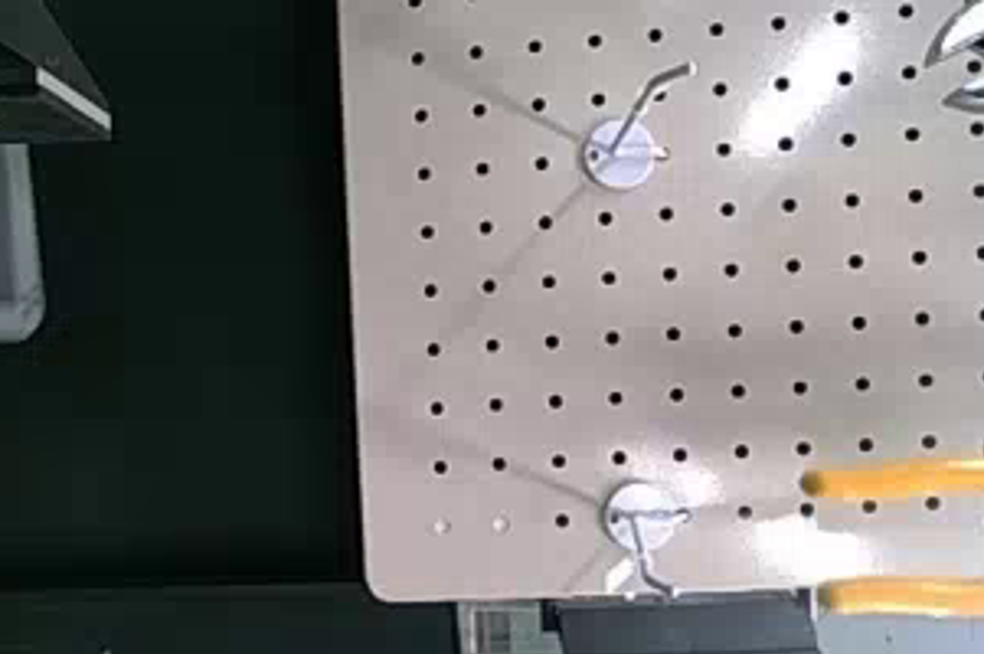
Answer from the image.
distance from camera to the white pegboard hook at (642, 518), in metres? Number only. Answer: 0.336
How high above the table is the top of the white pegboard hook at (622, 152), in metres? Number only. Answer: 0.067
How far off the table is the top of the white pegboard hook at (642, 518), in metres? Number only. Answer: 0.040
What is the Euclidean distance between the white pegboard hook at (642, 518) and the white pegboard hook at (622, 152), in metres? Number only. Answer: 0.175
